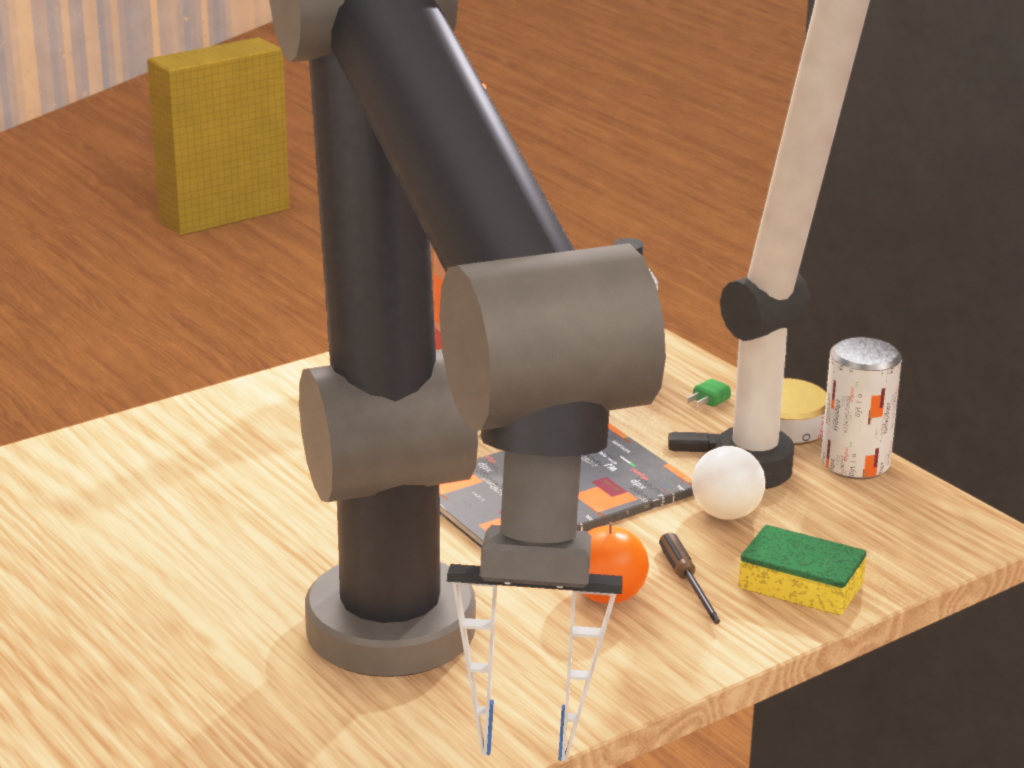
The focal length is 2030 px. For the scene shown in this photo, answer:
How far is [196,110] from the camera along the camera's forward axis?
4787 mm

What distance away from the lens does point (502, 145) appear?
1.355 metres

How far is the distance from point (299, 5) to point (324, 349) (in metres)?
2.931

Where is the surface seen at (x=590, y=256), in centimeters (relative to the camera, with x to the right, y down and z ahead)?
(5.0, -8.1, 129.2)

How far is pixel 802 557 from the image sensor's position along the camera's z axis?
1.735 metres

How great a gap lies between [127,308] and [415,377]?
3.069 metres

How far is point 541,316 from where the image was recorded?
1253 millimetres

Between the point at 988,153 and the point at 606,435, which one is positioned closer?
the point at 606,435

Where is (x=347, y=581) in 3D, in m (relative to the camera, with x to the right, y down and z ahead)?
(-0.133, 0.160, 1.638)

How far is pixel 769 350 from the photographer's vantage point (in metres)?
1.855

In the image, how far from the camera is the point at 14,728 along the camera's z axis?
156.4cm

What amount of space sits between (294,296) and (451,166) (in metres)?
3.278

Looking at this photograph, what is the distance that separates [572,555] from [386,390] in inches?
11.72

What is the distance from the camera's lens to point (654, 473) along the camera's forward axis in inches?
75.36

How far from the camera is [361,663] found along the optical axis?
162.3cm

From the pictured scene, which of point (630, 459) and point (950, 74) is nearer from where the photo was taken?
point (630, 459)

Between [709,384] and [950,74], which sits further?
[950,74]
